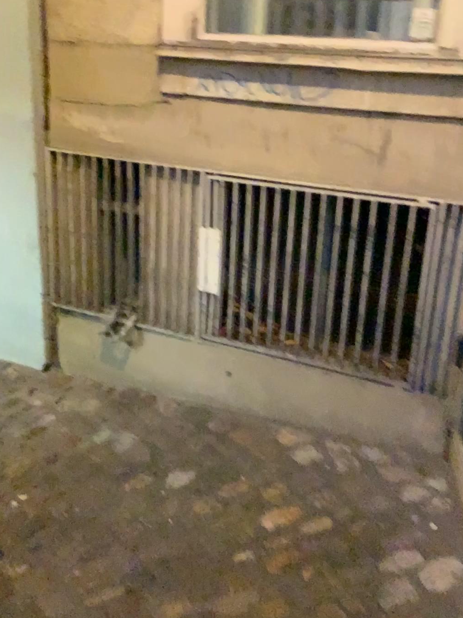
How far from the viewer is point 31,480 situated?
2260mm

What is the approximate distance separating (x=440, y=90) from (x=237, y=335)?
3.48 ft

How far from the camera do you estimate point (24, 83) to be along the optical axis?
263 centimetres

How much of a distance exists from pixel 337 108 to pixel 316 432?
3.44 feet

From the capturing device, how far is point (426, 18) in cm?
198

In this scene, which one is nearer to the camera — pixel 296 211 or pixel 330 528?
pixel 330 528

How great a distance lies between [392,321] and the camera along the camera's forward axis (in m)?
2.32

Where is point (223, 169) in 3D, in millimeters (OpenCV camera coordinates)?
(-25, -452, 2377)

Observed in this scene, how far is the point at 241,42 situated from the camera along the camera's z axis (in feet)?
7.34

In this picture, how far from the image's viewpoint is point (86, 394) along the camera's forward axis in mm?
2795

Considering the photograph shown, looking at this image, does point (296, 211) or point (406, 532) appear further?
point (296, 211)

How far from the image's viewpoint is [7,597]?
5.86 ft

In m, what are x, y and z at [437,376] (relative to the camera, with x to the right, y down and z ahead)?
(0.62, 0.21, 2.22)

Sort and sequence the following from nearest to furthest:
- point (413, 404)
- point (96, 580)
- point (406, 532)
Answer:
point (96, 580) < point (406, 532) < point (413, 404)

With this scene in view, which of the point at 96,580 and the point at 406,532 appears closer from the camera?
the point at 96,580

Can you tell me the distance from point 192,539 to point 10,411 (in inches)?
40.8

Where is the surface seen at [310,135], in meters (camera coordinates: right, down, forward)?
(0.24, -0.52, 2.21)

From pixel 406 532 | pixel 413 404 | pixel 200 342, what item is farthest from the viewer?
pixel 200 342

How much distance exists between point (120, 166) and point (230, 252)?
499mm

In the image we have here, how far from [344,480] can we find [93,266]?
1257 mm

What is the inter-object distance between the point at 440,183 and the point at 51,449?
1485 mm

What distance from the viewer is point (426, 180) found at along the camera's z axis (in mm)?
2075

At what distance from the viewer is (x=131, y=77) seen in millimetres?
2450
